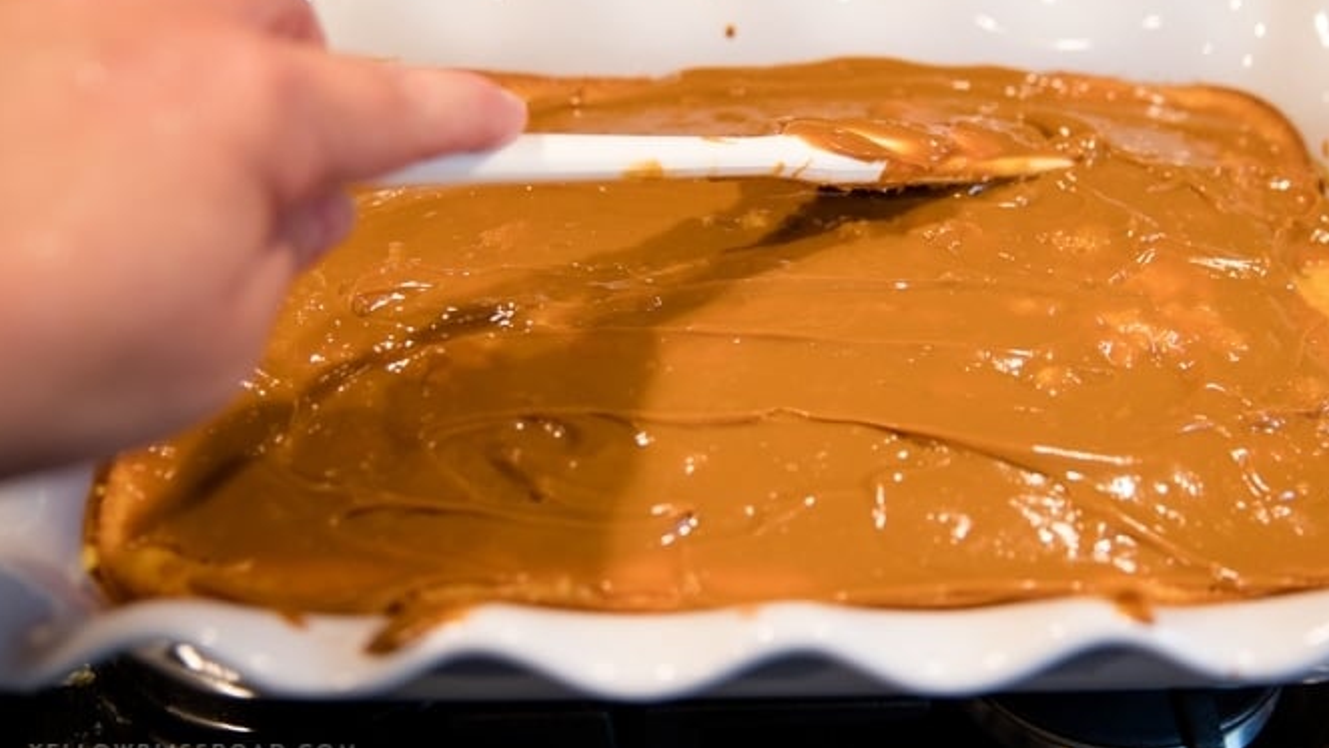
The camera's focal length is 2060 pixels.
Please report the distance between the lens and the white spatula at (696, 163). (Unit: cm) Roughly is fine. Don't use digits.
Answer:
forty-eight centimetres
